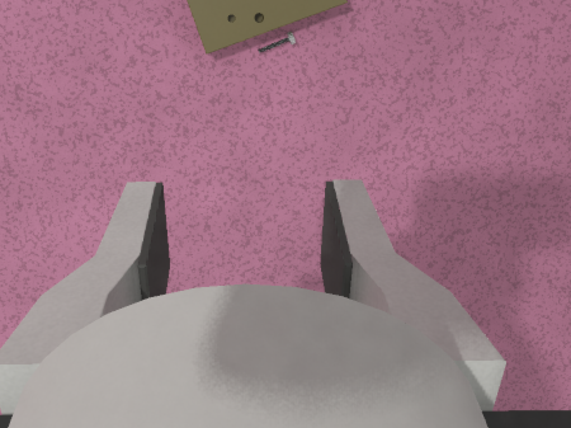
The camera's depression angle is 70 deg.
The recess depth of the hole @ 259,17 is 0.7 centimeters.
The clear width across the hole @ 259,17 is 0.5 centimeters.
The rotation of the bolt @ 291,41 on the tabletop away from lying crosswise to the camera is 20 deg.
